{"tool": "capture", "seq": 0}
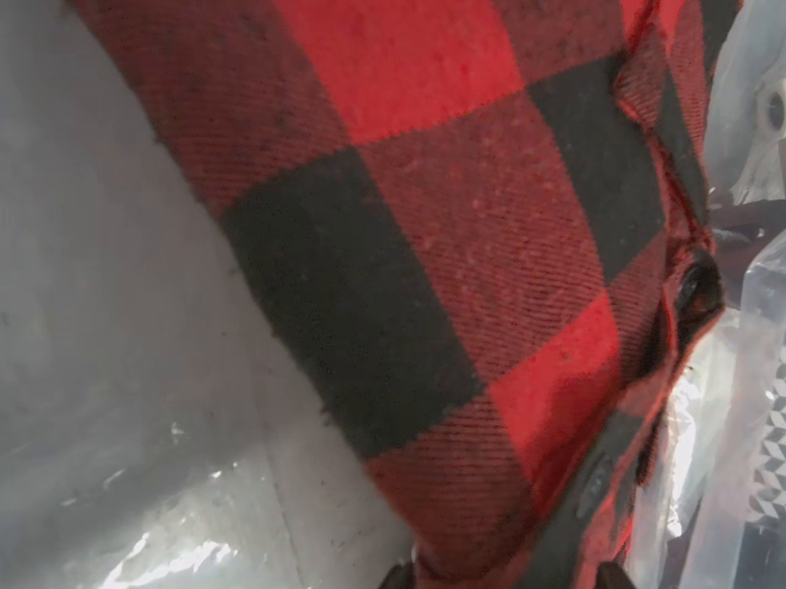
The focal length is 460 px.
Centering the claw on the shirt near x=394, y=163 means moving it 1.0 centimeters to the left and 7.4 centimeters up.
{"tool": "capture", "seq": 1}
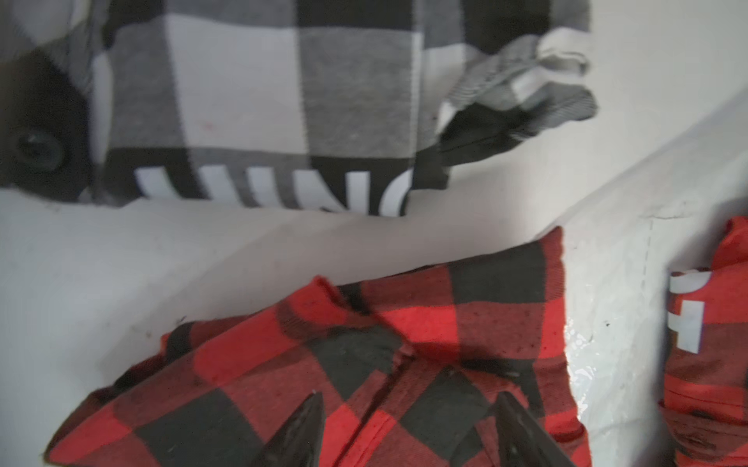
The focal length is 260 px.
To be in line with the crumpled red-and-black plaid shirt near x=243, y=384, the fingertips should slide 5.7 centimeters to the left.
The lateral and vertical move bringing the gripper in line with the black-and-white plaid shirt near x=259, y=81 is 4.3 centimeters to the left and 9.3 centimeters up.
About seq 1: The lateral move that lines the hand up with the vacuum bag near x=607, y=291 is 14.3 centimeters to the right.
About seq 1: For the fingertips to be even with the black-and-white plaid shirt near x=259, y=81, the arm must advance 4.4 centimeters.
